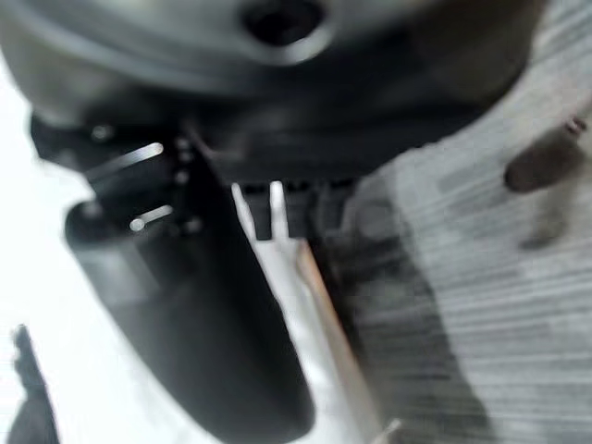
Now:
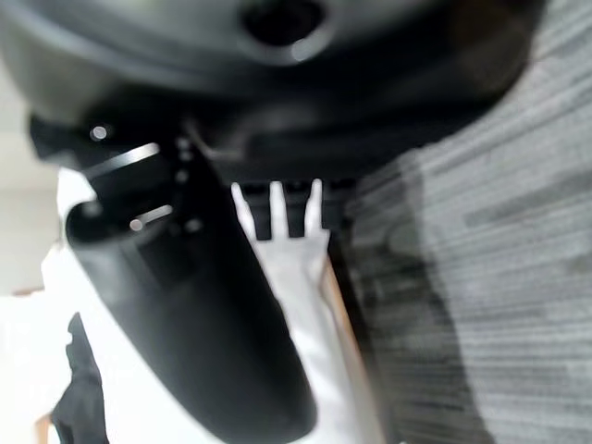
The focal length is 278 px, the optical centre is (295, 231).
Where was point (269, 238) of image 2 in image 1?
on the gripper
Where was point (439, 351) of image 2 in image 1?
[422, 323]
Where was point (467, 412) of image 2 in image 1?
[453, 380]
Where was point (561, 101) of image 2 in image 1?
hidden
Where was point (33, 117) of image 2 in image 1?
on the gripper
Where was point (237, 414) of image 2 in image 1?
on the gripper
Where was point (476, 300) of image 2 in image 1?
[455, 266]
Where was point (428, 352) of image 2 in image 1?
[411, 325]
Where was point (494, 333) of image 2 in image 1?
[474, 298]
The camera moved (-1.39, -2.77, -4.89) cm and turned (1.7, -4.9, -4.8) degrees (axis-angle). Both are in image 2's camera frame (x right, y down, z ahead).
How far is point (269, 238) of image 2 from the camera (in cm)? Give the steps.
In image 1: it moves with the camera, so can't triangulate
Depth by eye ≈ 15.7 cm
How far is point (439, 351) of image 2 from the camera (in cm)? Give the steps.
In image 1: (422, 323)
Lens distortion: small
With the camera's turn undone = (422, 323) rotated by (-1.7, 4.9, 4.8) degrees = (444, 348)
Shift in x = 444 - 439 = 5 px, too small to triangulate
Depth by eye ≈ 72.6 cm
